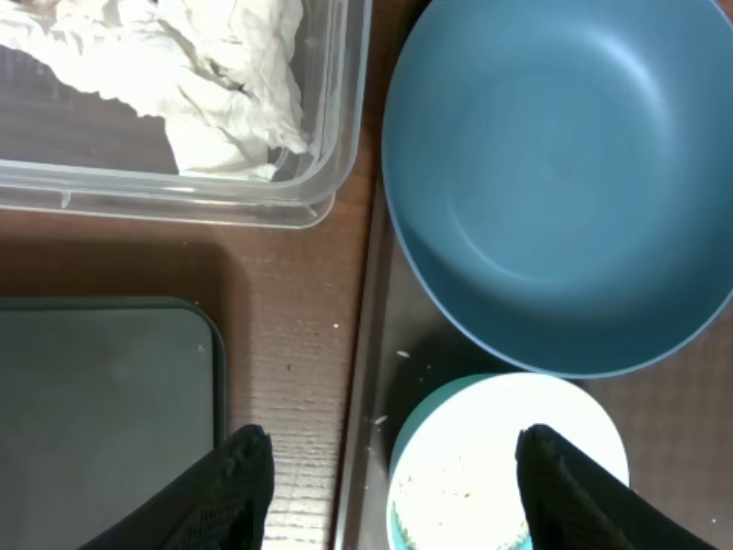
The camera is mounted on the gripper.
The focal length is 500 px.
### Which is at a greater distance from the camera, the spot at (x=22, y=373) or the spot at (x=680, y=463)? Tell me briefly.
The spot at (x=680, y=463) is further away.

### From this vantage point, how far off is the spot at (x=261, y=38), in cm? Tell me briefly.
Estimated at 20.2 centimetres.

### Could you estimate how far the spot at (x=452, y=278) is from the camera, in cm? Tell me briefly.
25.6 centimetres, roughly.

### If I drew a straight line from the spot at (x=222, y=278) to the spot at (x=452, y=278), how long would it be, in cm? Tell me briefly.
I'd say 11.5 centimetres.

